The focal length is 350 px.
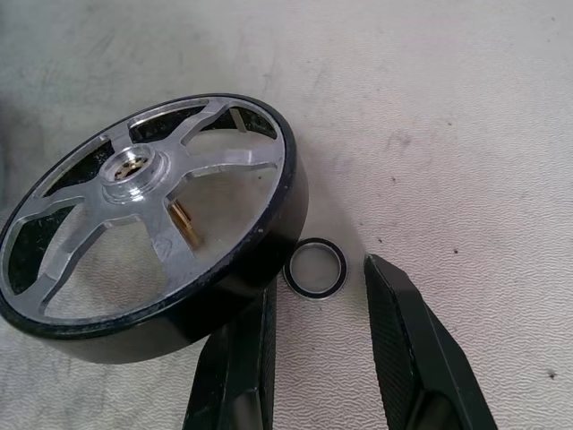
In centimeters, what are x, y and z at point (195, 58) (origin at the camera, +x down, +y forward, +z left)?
(-7.7, 17.1, 4.2)

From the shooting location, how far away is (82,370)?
10.2cm

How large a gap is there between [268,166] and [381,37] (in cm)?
11.4

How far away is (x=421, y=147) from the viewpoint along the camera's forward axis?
0.13 metres

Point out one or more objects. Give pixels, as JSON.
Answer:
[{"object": "spoked rotor", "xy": [147, 241]}]

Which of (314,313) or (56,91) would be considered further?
(56,91)

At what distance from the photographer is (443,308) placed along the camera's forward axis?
4.04 inches

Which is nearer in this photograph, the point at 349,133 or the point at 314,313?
the point at 314,313

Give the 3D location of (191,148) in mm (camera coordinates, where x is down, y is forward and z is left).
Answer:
(-26, 136, 35)

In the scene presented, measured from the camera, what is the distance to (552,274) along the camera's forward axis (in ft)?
0.35

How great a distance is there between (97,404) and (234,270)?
6.7cm

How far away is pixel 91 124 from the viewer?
0.510 feet

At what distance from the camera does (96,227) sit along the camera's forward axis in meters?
0.09

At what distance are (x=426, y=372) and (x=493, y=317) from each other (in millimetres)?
51

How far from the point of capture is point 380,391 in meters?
0.09

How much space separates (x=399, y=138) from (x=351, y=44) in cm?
5.9

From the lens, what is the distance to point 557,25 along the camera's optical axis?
0.17m

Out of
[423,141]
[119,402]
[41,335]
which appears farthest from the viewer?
[423,141]
